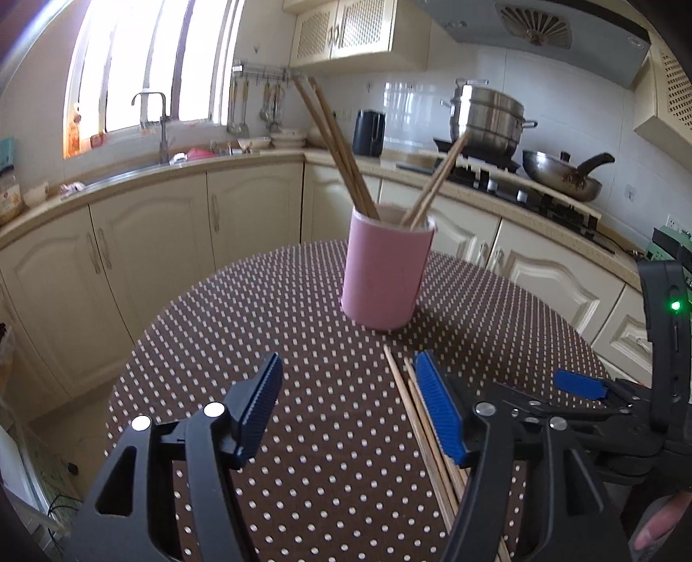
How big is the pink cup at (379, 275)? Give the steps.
Physical size ≈ 13.6 cm
Endpoints: (366, 327), (397, 206)
Size in pixels = √((397 - 366)² + (327 - 206)²) = 125 px
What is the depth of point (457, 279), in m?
0.39
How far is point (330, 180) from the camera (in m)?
1.00
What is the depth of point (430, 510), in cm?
12.3
